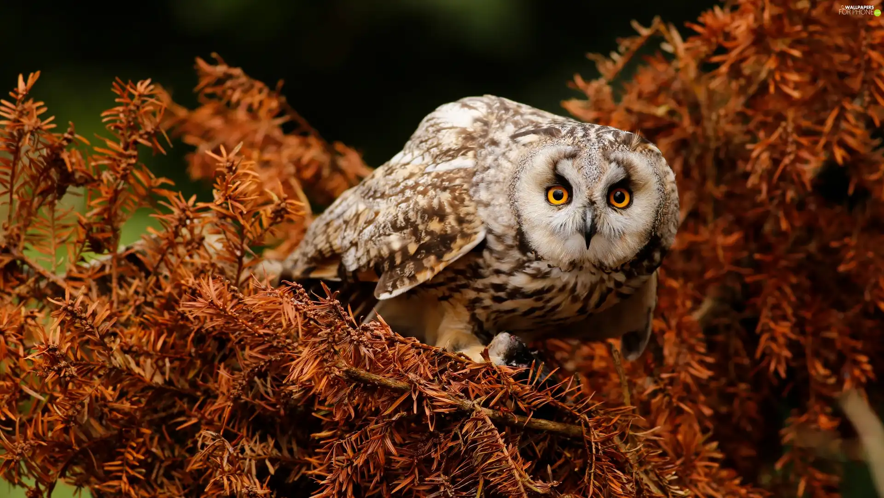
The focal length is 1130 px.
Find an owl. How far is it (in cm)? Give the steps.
Location: (504, 233)
Endpoints: (285, 261), (677, 222)
Apparent span = sqrt((677 - 285)^2 + (261 - 222)^2) = 394 px
Actual span ≈ 23.0 cm
Distance from the camera = focal length * actual span / apparent span = 1130 * 23.0 / 394 = 66.0 cm
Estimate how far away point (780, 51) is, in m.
0.716
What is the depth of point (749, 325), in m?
0.789
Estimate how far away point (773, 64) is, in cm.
70.9
